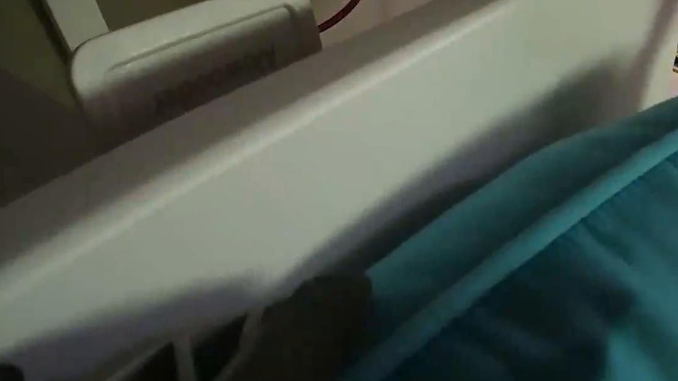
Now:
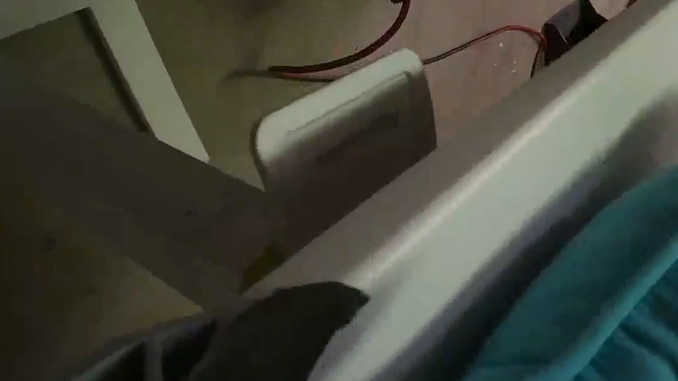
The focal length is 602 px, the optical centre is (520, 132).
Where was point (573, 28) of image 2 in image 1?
hidden
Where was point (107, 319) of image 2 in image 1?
hidden
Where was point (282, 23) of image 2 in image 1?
out of view
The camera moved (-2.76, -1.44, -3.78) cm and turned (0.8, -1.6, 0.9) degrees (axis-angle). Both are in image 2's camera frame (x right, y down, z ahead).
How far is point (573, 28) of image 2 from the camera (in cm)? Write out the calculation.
In image 1: hidden, so can't triangulate
Depth ~ 214.8 cm
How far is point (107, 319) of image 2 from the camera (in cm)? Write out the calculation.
In image 1: hidden, so can't triangulate
Depth ~ 85.4 cm
